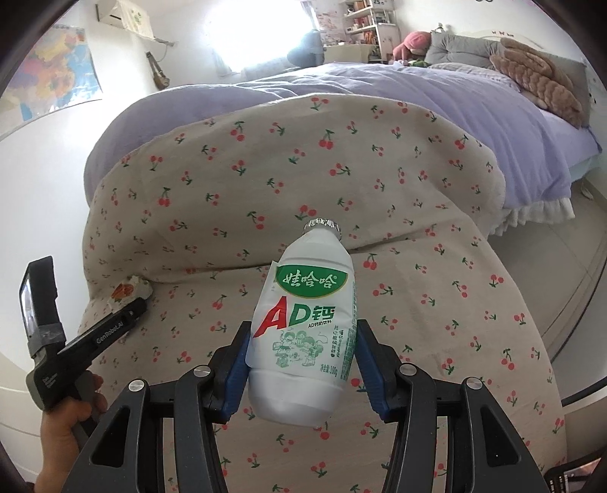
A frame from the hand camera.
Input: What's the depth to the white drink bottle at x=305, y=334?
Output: 9.8 centimetres.
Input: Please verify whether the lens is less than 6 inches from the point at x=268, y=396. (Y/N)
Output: Y.
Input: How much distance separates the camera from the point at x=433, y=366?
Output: 14.4 centimetres.
